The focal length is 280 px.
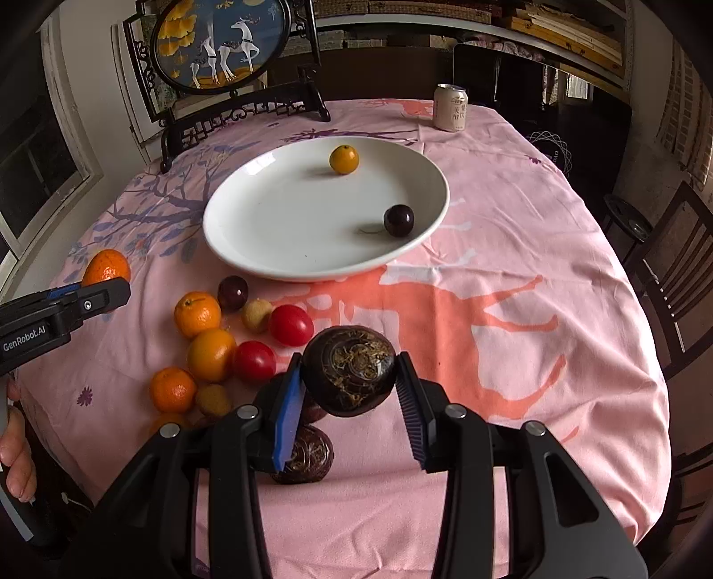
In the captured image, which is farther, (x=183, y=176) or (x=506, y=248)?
(x=183, y=176)

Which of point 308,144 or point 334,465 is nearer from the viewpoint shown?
point 334,465

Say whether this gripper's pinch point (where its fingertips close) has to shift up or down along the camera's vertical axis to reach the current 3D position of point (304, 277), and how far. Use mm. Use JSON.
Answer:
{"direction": "up", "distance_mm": 46}

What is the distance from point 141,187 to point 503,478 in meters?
0.716

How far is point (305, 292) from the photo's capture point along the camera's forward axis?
0.715 ft

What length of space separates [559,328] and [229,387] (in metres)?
0.252

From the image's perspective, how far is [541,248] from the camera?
22.6 centimetres

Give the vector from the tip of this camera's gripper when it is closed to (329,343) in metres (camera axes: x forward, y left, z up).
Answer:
(-0.018, 0.010, 0.015)

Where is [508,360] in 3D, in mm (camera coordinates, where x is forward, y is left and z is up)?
(168, -110, -49)

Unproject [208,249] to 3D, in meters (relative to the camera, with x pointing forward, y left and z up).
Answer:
(0.264, 0.155, 0.044)

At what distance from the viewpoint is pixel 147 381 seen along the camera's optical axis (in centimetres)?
17.4

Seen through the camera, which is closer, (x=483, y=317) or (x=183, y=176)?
(x=483, y=317)

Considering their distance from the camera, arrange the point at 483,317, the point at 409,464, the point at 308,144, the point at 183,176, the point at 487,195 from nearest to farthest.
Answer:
the point at 409,464, the point at 483,317, the point at 487,195, the point at 308,144, the point at 183,176

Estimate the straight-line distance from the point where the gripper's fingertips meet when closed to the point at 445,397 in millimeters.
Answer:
55

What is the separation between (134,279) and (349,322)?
0.264m

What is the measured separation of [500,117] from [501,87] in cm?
266.6

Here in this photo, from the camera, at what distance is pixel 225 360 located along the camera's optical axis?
0.165m

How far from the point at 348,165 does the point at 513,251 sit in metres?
0.207

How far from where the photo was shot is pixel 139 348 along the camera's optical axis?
7.62 inches

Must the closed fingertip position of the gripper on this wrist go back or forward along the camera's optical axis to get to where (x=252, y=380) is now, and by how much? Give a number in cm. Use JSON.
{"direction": "forward", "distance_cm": 3.1}

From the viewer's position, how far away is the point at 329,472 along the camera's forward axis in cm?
13.6

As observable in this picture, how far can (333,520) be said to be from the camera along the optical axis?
0.112 meters

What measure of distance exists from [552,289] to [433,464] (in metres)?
0.212

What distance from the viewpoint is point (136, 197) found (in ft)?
1.331

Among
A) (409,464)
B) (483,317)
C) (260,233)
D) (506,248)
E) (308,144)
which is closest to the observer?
(409,464)

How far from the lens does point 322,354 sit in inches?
4.25

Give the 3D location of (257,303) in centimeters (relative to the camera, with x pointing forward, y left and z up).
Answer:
(19.3, 7.0, -0.9)
